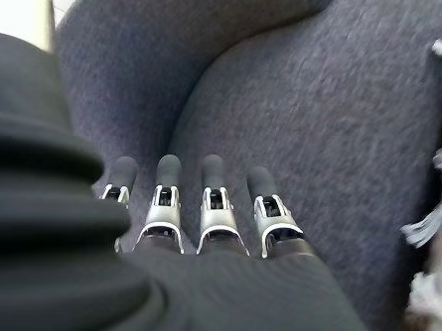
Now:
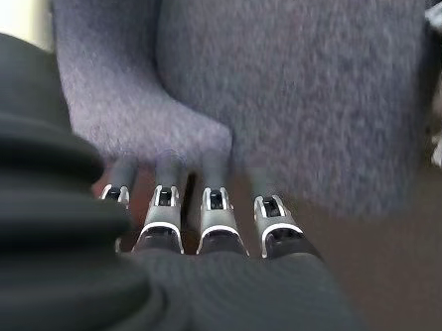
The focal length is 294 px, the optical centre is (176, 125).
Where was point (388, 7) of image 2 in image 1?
[367, 217]
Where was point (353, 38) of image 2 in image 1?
[332, 232]
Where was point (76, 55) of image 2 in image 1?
[95, 144]
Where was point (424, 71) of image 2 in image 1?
[395, 285]
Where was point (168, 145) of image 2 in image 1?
hidden
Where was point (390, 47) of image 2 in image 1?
[364, 255]
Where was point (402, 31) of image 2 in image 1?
[377, 243]
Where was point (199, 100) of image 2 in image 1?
[192, 221]
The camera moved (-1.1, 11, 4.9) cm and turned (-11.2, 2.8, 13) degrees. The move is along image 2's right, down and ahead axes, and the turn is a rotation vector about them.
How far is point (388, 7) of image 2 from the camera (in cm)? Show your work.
Same point in image 1: (367, 217)
Lens distortion: small
Corrected for the turn = (367, 217) rotated by (11.2, -2.8, -13) degrees = (351, 115)
Parallax in y = 115 − 7 = 108 px
Pixels from centre = 115 − 125 = -10 px
Depth = (focal length × move down − pixels from centre × move ahead) ÷ parallax = (294 × 11 − (-10) × 4.9) ÷ 108 = (3234 − (-49)) ÷ 108 = 3283 ÷ 108 = 30.4 cm
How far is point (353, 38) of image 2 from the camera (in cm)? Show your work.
Same point in image 1: (332, 232)
Lens distortion: small
Corrected for the turn = (332, 232) rotated by (11.2, -2.8, -13) degrees = (321, 136)
Parallax in y = 136 − 38 = 98 px
Pixels from centre = 136 − 125 = 11 px
Depth = (focal length × move down − pixels from centre × move ahead) ÷ parallax = (294 × 11 − 11 × 4.9) ÷ 98 = (3234 − 53.9) ÷ 98 = 3180.1 ÷ 98 = 32.4 cm
